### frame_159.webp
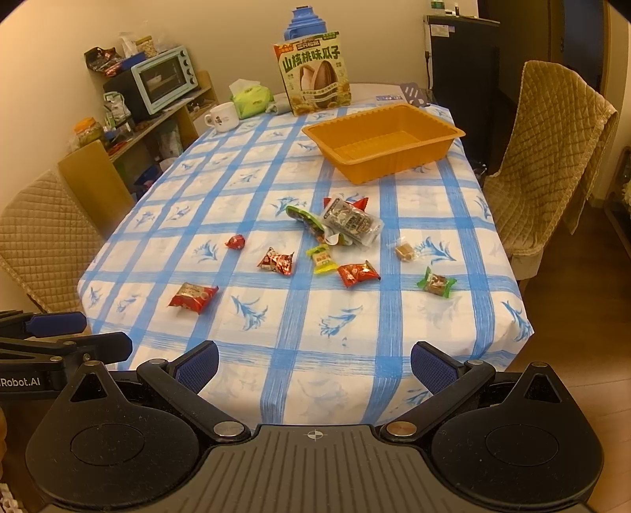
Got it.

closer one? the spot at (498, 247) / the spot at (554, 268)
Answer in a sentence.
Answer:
For the spot at (498, 247) versus the spot at (554, 268), closer to the camera is the spot at (498, 247).
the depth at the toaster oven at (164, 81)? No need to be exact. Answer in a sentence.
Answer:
The scene depth at the toaster oven at (164, 81) is 120 centimeters.
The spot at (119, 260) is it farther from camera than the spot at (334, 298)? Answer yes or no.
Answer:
yes
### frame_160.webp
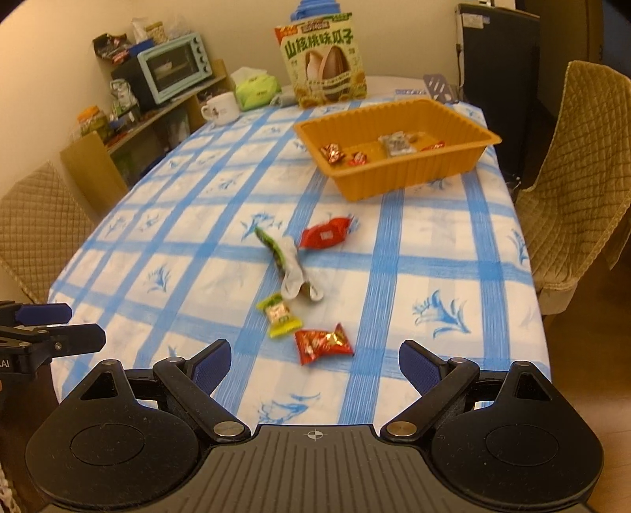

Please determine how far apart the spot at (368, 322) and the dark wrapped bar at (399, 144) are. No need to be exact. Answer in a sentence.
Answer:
Taking depth into account, the spot at (368, 322) and the dark wrapped bar at (399, 144) are 32 centimeters apart.
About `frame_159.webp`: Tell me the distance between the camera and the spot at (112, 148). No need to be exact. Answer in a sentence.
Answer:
In camera coordinates, the spot at (112, 148) has a depth of 100 centimeters.
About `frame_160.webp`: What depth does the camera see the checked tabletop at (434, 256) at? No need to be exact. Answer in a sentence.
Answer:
The picture puts the checked tabletop at (434, 256) at a depth of 31 centimeters.
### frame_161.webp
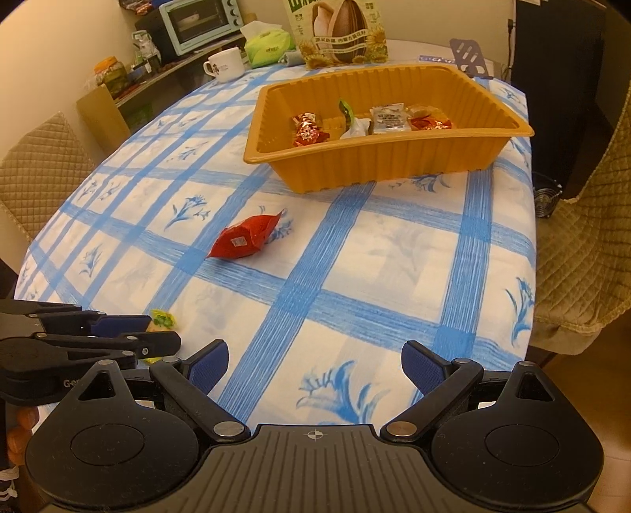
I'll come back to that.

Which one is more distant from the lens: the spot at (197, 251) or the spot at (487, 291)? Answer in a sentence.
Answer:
Seen from the camera, of the spot at (197, 251) and the spot at (487, 291) the further one is the spot at (197, 251).
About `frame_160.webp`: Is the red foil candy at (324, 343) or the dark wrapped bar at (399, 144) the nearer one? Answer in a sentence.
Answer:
Looking at the red foil candy at (324, 343) and the dark wrapped bar at (399, 144), the camera sits closer to the red foil candy.
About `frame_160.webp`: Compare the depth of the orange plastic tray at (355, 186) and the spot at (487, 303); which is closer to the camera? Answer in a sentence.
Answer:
Of the orange plastic tray at (355, 186) and the spot at (487, 303), the camera is closer to the spot at (487, 303).
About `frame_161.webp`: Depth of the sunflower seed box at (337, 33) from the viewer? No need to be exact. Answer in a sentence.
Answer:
The camera is separated from the sunflower seed box at (337, 33) by 48 centimeters.
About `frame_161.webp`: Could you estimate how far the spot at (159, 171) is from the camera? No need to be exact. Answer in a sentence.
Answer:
In camera coordinates, the spot at (159, 171) has a depth of 40 centimeters.
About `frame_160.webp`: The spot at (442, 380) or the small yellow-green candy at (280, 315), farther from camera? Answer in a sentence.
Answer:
Of the spot at (442, 380) and the small yellow-green candy at (280, 315), the one with the larger depth is the small yellow-green candy at (280, 315).
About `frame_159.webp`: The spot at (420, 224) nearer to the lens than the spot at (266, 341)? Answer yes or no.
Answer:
no
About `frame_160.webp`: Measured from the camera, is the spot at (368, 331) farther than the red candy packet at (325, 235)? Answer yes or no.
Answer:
no
